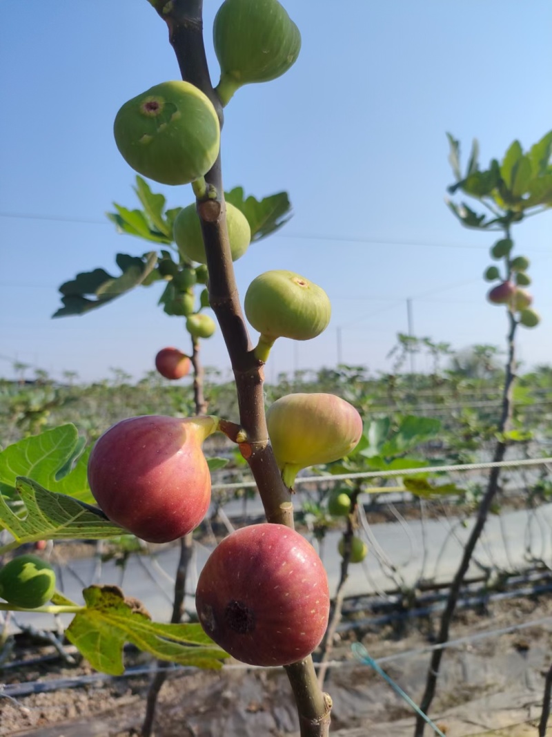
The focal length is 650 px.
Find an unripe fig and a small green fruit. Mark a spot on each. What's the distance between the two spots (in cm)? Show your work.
Unripe fig: pixel (263, 595), depth ≈ 23.5 cm
Small green fruit: pixel (168, 132), depth ≈ 23.4 cm
Offset in the image plane ≈ 17.1 cm
Depth offset = 23.5 - 23.4 = 0.1 cm
Straight-line distance = sqrt(offset in the image plane^2 + depth offset^2) = sqrt(17.1^2 + 0.1^2) = 17.1 cm
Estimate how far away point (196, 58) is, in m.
0.259
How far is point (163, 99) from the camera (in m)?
0.236
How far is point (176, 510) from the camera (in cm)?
24.7
